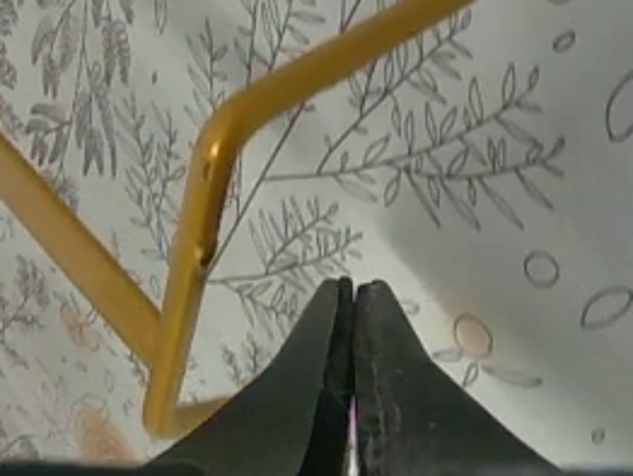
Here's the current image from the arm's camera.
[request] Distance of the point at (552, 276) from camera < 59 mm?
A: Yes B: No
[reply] B
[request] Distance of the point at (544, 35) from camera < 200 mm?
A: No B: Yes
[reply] B
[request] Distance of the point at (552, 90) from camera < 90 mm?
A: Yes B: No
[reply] B
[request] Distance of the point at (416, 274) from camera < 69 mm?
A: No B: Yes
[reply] A
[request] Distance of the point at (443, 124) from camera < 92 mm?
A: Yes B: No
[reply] B
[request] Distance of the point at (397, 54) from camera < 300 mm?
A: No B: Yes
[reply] B
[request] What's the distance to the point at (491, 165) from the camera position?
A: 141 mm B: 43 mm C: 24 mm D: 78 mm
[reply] A
